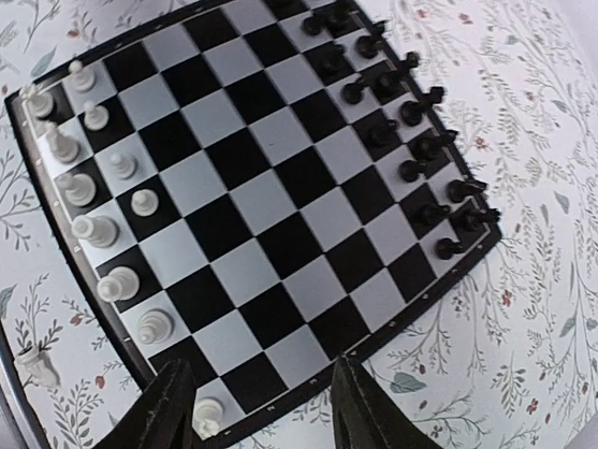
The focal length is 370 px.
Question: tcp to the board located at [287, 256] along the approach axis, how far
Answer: Close to 12.0 cm.

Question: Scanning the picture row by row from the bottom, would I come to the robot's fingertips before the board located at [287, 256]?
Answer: Yes.

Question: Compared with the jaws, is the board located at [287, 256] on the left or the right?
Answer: Right, that's it.

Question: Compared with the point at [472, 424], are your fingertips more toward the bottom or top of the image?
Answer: The fingertips are nearer the top of the image than the point at [472, 424].

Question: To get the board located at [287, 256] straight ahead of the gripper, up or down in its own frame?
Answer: It's down.

